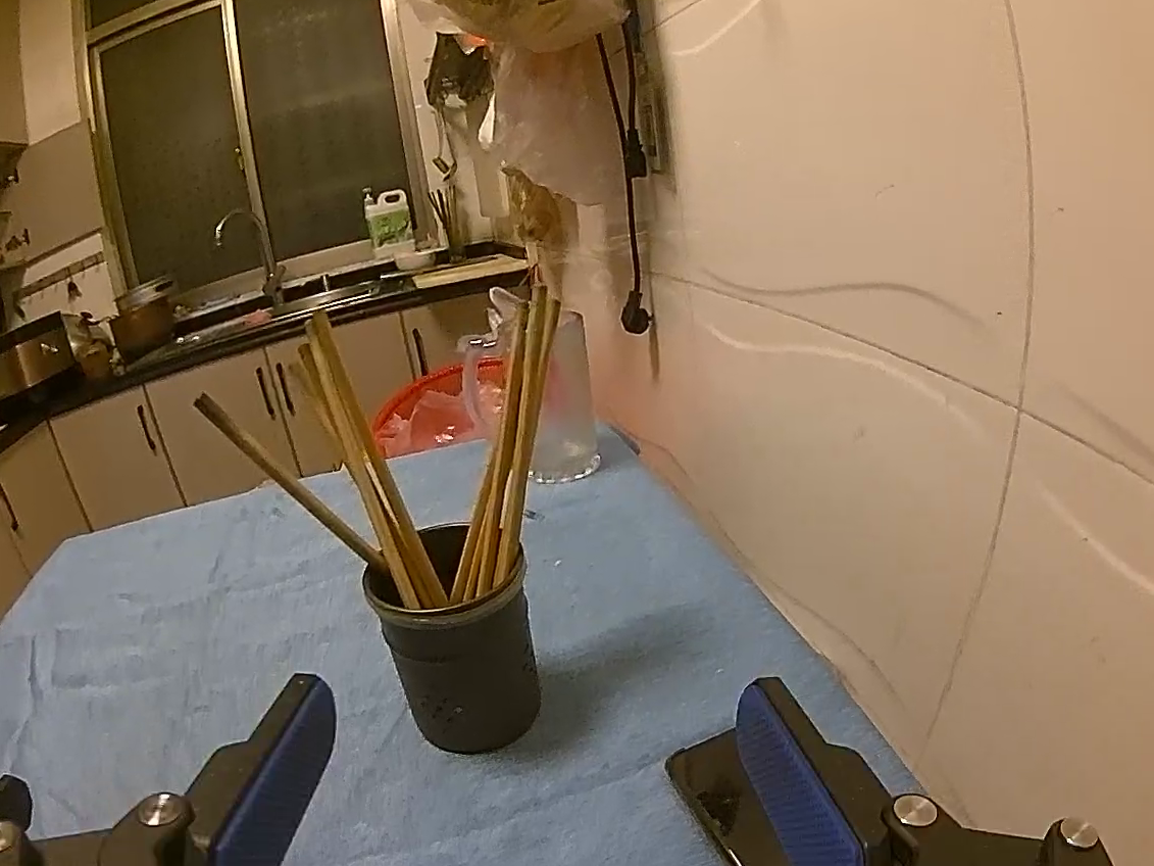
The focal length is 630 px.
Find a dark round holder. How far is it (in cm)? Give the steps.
Pixel: (462, 660)
Edge pixels: (395, 664), (531, 647)
Apparent size = √((531 − 395)² + (664 − 647)²) = 137 px
Real size ≈ 6.9 cm
Depth = focal length × real size ÷ apparent size = 630 × 6.9 ÷ 137 = 31.7 cm
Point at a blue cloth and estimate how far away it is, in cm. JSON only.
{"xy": [215, 609], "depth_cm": 47.5}
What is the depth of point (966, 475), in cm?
31.3
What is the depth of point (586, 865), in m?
0.251
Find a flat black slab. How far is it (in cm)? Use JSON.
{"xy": [766, 864], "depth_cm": 22.5}
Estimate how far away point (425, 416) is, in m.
0.822
